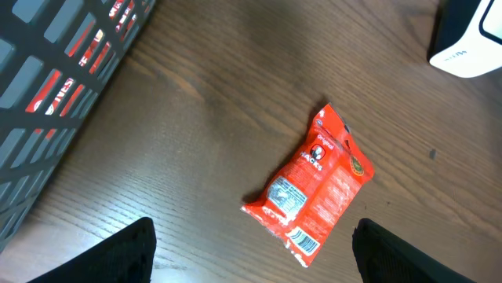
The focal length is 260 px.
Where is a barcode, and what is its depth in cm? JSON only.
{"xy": [306, 243], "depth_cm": 30.0}
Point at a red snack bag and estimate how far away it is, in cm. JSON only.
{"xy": [300, 205], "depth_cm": 29.1}
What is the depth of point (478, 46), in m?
0.330
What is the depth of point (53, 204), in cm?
26.0
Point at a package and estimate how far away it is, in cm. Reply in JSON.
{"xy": [34, 105], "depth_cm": 13.6}
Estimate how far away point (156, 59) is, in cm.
28.7
